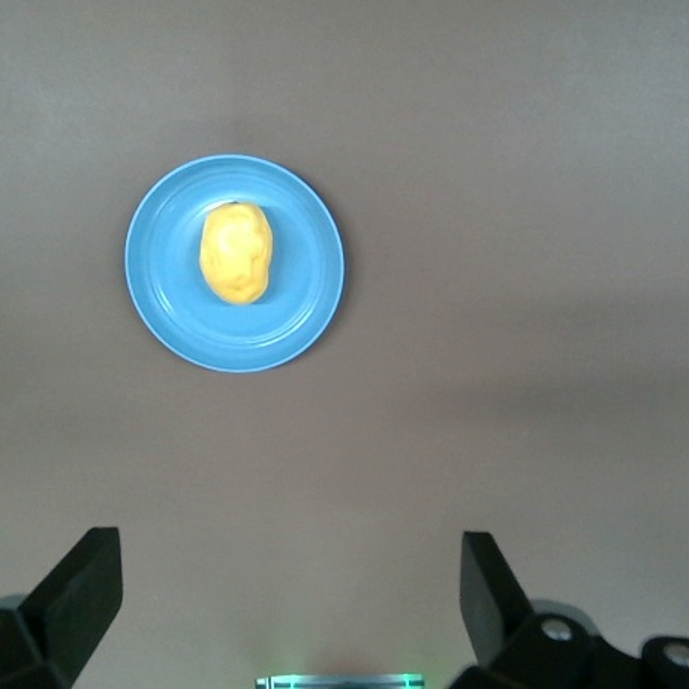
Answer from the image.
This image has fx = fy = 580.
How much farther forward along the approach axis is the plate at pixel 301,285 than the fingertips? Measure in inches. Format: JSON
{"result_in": 15.5}
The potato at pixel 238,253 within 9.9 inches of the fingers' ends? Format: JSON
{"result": false}
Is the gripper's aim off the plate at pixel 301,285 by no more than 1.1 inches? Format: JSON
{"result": false}
